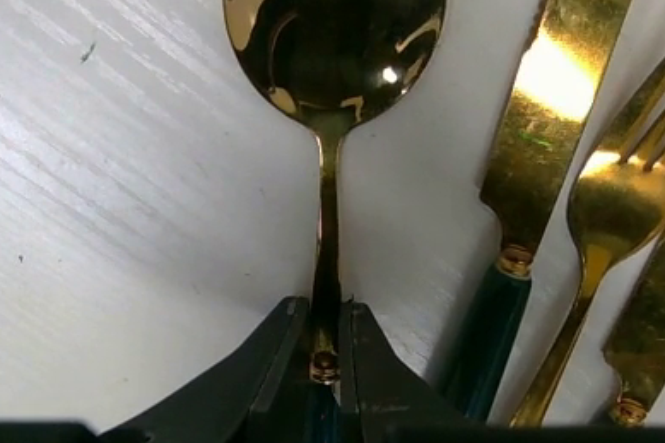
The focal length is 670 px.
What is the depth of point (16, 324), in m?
0.149
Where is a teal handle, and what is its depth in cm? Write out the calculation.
Pixel: (474, 368)
Endpoints: (458, 333), (509, 352)
Span in the image = sqrt((509 - 458)^2 + (352 - 333)^2) = 54 px
Physical span ≈ 1.2 cm
Depth = focal length * physical span / span in the image = 670 * 1.2 / 54 = 14.9 cm
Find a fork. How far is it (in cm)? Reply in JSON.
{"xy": [633, 182], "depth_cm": 14.0}
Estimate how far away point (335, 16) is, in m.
0.120
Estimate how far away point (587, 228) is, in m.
0.144
